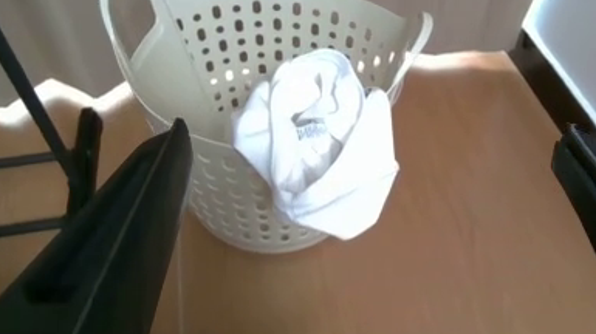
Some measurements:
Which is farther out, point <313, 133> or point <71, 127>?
point <71, 127>

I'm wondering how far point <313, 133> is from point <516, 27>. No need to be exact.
81 centimetres

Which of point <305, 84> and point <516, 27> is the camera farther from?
point <516, 27>

